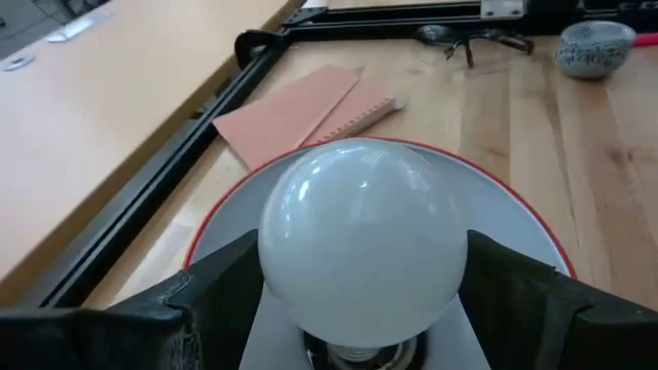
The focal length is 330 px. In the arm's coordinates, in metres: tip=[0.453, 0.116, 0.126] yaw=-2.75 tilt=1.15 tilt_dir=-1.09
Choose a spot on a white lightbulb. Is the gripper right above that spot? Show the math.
White lightbulb: at (362, 242)
Where the gripper would land: (362, 246)
Error right in the image ≈ 0.002 m
Error up in the image ≈ -0.015 m
Image right, in the arm's axes = (cos(yaw), sin(yaw)) = (cos(-2.75), sin(-2.75)) = (-0.924, -0.382)
Image up, in the arm's axes = (-sin(yaw), cos(yaw)) = (0.382, -0.924)
Move = error right × image right + error up × image up = 0.002 × (-0.924, -0.382) + (-0.015) × (0.382, -0.924) = (-0.008, 0.013) m
Goal = tip + move = (0.453, 0.116) + (-0.008, 0.013) = (0.445, 0.129) m
Distance to move = √((-0.008)² + 0.013²) = 0.015 m
Lined up (within 0.02 m)? 0.015 < 0.02, so yes
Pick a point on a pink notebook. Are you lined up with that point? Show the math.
Pink notebook: at (306, 109)
Where the gripper would land: (362, 246)
Error right in the image ≈ -0.060 m
Error up in the image ≈ 0.271 m
Image right, in the arm's axes = (cos(yaw), sin(yaw)) = (cos(-2.75), sin(-2.75)) = (-0.924, -0.382)
Image up, in the arm's axes = (-sin(yaw), cos(yaw)) = (0.382, -0.924)
Move = error right × image right + error up × image up = -0.060 × (-0.924, -0.382) + 0.271 × (0.382, -0.924) = (0.159, -0.227) m
Goal = tip + move = (0.453, 0.116) + (0.159, -0.227) = (0.612, -0.111) m
Distance to move = √(0.159² + (-0.227)²) = 0.277 m
Lined up (within 0.02 m)? 0.277 ≥ 0.02, so no
